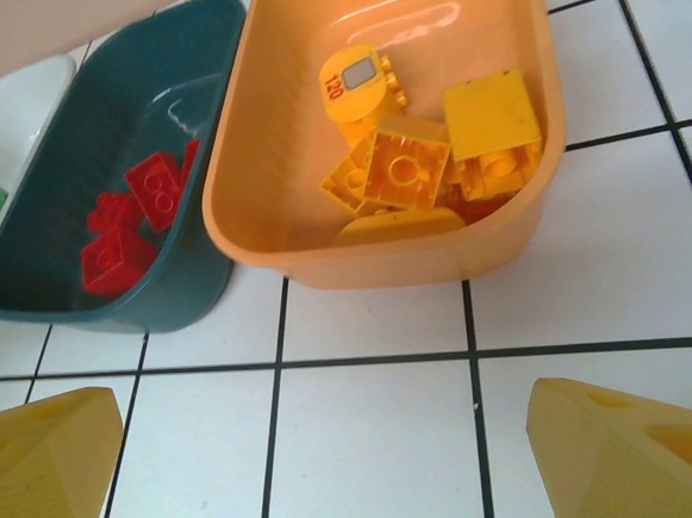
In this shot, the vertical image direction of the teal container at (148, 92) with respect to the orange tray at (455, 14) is down.
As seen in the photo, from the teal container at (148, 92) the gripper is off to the right.
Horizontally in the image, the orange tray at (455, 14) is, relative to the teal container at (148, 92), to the right.
